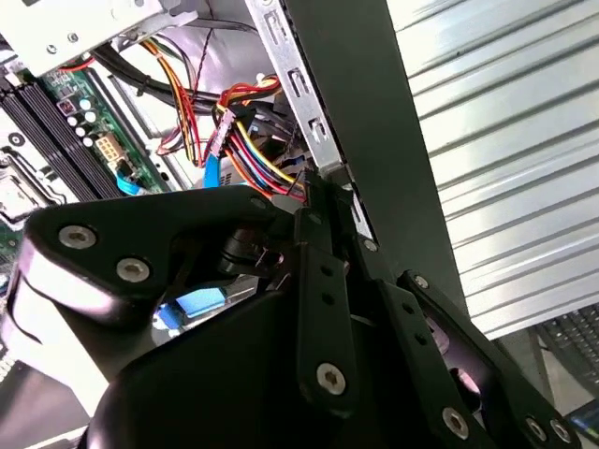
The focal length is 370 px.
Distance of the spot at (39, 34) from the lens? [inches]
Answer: 5.6in
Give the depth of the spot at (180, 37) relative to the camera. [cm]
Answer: 28.5cm
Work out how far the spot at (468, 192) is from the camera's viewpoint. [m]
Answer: 0.390m
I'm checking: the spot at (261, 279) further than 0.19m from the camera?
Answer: no
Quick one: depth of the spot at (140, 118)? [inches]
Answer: 12.3in
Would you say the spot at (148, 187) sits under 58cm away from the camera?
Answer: yes
